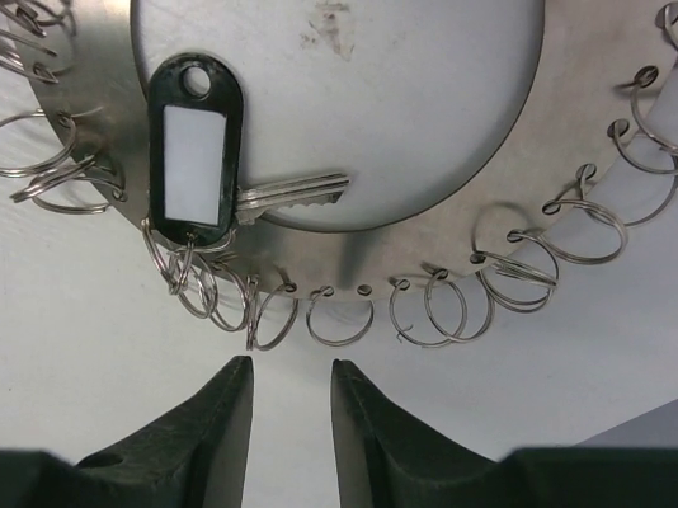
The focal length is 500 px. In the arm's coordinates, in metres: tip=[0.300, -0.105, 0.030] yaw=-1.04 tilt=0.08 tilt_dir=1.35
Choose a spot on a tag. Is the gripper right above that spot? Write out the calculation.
Tag: at (194, 120)
Where the gripper would land: (295, 309)
Gap right in the image: about -0.024 m
Gap up in the image: about 0.066 m
Image right, in the arm's axes = (cos(yaw), sin(yaw)) = (cos(-1.04), sin(-1.04)) = (0.506, -0.862)
Image up, in the arm's axes = (-sin(yaw), cos(yaw)) = (0.862, 0.506)
Move = gap right * image right + gap up * image up = -0.024 * (0.506, -0.862) + 0.066 * (0.862, 0.506) = (0.045, 0.054) m
Goal = tip + move = (0.300, -0.105) + (0.045, 0.054) = (0.345, -0.051) m
Length of the move = sqrt(0.045^2 + 0.054^2) = 0.070 m
Lined up (within 0.02 m)? 0.070 >= 0.02, so no
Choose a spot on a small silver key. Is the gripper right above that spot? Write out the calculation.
Small silver key: at (324, 189)
Where the gripper would land: (295, 309)
Gap right in the image: about 0.008 m
Gap up in the image: about 0.047 m
Image right, in the arm's axes = (cos(yaw), sin(yaw)) = (cos(-1.04), sin(-1.04)) = (0.506, -0.862)
Image up, in the arm's axes = (-sin(yaw), cos(yaw)) = (0.862, 0.506)
Move = gap right * image right + gap up * image up = 0.008 * (0.506, -0.862) + 0.047 * (0.862, 0.506) = (0.045, 0.017) m
Goal = tip + move = (0.300, -0.105) + (0.045, 0.017) = (0.345, -0.088) m
Length of the move = sqrt(0.045^2 + 0.017^2) = 0.048 m
Lined up (within 0.02 m)? 0.048 >= 0.02, so no
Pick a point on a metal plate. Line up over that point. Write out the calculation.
Metal plate: at (598, 41)
Where the gripper would land: (295, 309)
Gap right in the image: about 0.060 m
Gap up in the image: about 0.087 m
Image right, in the arm's axes = (cos(yaw), sin(yaw)) = (cos(-1.04), sin(-1.04)) = (0.506, -0.862)
Image up, in the arm's axes = (-sin(yaw), cos(yaw)) = (0.862, 0.506)
Move = gap right * image right + gap up * image up = 0.060 * (0.506, -0.862) + 0.087 * (0.862, 0.506) = (0.105, -0.008) m
Goal = tip + move = (0.300, -0.105) + (0.105, -0.008) = (0.405, -0.113) m
Length of the move = sqrt(0.105^2 + (-0.008)^2) = 0.105 m
Lined up before the move (within 0.02 m)? 0.105 >= 0.02, so no
